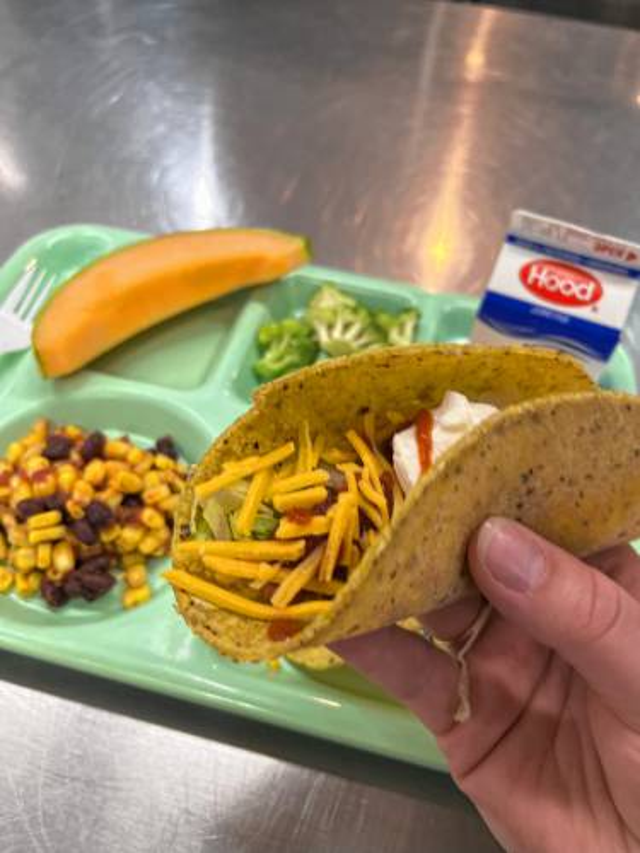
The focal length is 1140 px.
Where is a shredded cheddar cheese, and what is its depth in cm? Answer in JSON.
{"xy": [241, 601], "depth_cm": 34.7}
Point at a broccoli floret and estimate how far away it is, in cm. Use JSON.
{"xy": [342, 323], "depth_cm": 54.7}
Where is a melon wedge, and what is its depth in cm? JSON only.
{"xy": [152, 287], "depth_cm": 53.6}
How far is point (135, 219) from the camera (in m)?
0.647
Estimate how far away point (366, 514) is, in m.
0.356
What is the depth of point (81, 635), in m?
0.440
